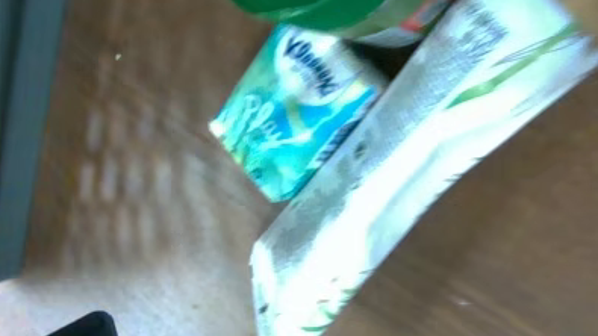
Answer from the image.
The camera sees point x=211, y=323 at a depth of 29.9 cm.
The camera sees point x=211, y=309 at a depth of 29.8 cm.
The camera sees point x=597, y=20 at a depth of 12.5 cm.
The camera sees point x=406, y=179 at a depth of 16.0 cm.
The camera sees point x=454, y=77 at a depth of 14.2 cm.
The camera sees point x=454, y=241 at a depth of 20.2 cm.
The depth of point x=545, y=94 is 14.4 cm.
